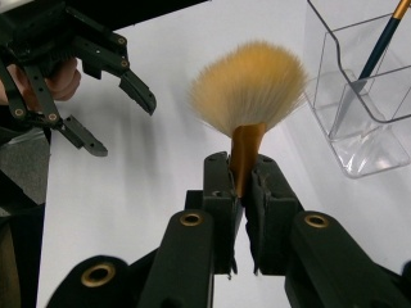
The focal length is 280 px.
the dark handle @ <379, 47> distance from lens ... 8.7 in
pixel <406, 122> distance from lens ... 7.0 in
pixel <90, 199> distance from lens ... 11.8 in
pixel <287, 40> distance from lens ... 14.1 in
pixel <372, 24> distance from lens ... 8.4 in
